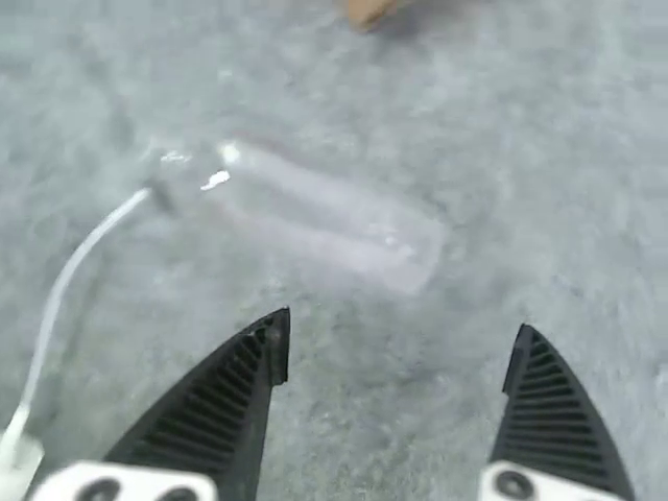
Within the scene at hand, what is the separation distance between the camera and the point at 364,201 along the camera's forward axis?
0.217m

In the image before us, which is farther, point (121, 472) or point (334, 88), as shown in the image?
point (334, 88)

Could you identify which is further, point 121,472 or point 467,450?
point 467,450

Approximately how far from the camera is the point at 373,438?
23.1cm

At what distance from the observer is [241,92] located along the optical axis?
0.194 m

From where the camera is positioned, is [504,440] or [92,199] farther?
[92,199]

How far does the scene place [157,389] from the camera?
0.637 feet

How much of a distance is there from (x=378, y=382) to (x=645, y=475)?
0.669ft

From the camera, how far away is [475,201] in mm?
238

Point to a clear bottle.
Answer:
(324, 214)

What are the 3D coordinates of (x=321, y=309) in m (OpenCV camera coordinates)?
(-0.010, 0.026, 0.215)

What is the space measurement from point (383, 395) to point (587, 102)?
0.620 ft

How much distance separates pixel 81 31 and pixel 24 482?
170mm

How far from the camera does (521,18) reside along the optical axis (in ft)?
0.778

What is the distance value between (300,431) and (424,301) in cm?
8.5

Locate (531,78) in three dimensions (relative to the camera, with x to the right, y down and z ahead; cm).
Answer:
(9.6, -8.9, 24.2)

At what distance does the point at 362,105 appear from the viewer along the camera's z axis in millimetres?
212

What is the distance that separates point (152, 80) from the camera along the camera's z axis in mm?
183
